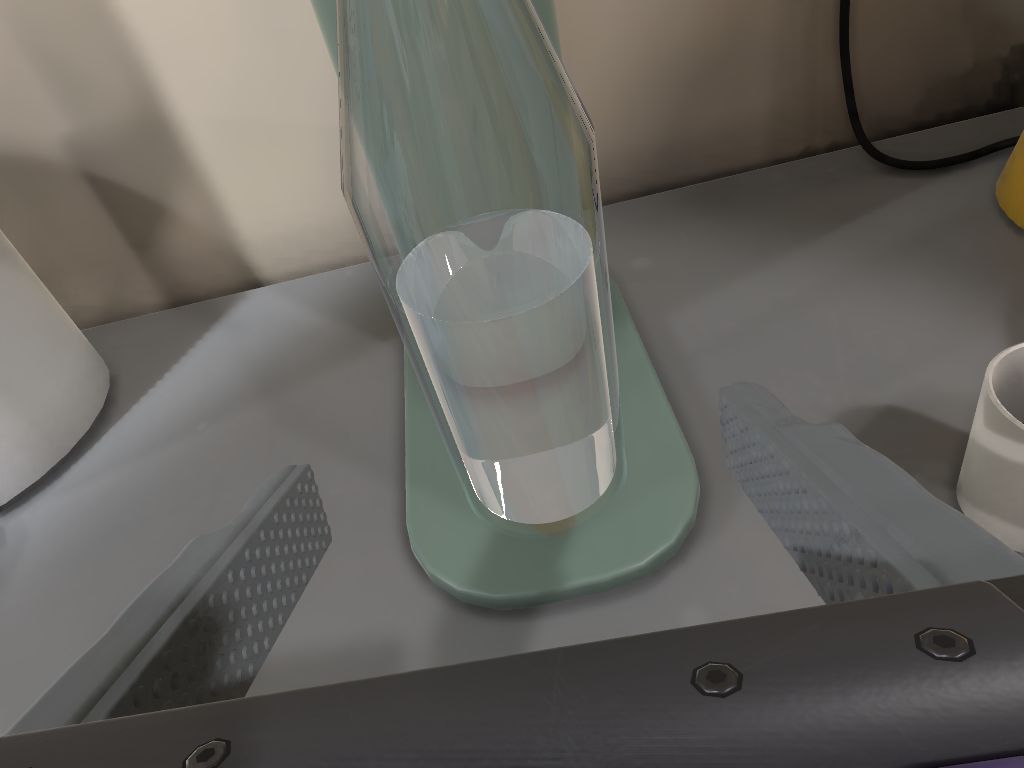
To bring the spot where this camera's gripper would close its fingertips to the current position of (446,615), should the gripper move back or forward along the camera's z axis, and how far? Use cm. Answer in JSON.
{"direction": "forward", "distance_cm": 9.0}

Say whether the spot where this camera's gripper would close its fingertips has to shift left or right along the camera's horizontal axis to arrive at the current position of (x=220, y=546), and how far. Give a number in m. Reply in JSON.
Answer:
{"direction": "left", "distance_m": 0.062}

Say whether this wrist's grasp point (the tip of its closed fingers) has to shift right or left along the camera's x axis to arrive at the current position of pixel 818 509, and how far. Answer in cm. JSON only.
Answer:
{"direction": "right", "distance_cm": 5.1}

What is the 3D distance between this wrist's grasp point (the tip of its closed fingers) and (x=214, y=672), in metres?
0.088

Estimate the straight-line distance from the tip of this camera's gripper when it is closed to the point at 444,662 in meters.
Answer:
0.116

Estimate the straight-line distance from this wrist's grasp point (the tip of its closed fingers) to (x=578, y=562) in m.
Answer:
0.098

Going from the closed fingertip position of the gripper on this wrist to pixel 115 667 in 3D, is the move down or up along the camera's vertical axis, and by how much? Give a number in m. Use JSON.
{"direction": "down", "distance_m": 0.022}

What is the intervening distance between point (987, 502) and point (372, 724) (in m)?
0.259

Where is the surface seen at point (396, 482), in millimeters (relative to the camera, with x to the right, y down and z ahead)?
(-57, 48, 332)

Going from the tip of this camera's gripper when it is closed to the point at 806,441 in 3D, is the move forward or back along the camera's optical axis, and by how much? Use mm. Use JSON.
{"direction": "back", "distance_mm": 52}

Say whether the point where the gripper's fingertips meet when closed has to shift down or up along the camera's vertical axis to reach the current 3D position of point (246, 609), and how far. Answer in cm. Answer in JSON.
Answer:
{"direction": "down", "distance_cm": 2.3}

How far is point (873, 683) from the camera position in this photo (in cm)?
5.9

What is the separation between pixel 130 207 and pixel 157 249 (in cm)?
3.4

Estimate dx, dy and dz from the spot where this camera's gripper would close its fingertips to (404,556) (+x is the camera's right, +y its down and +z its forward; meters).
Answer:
(-0.049, 0.054, 0.115)

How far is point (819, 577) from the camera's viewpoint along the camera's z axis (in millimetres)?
124

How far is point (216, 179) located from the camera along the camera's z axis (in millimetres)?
461

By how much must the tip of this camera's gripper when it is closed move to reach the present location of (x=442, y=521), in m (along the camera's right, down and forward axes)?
(-0.032, 0.037, 0.110)

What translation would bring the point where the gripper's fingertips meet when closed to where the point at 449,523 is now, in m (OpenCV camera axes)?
(-0.029, 0.038, 0.108)

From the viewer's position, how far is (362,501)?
1.074ft
